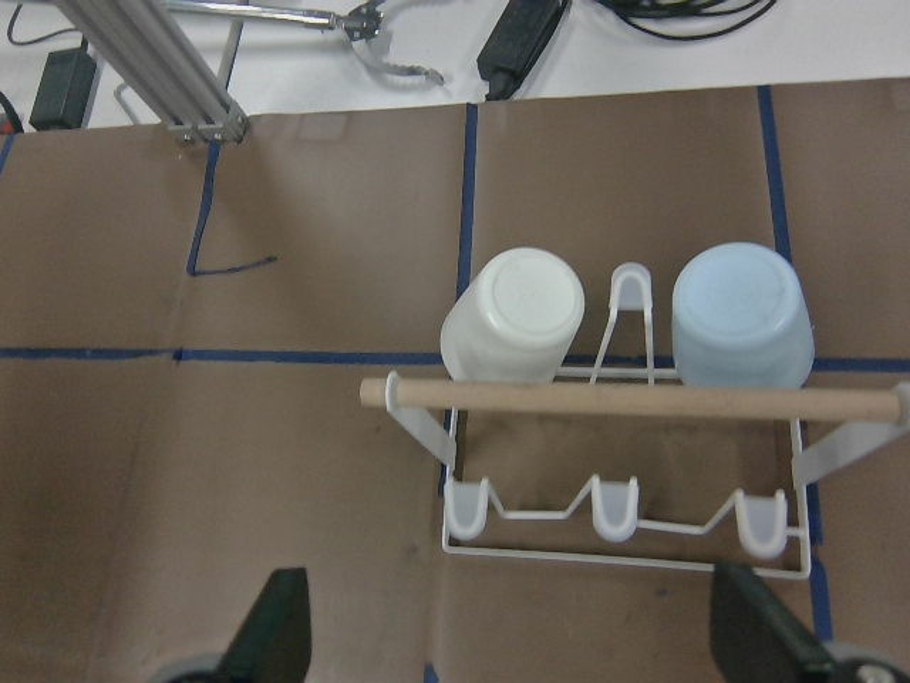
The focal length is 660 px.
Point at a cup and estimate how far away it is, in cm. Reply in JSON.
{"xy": [509, 327], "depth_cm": 32.3}
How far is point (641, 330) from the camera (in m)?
0.474
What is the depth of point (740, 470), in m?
0.429
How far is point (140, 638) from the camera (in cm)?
46.8
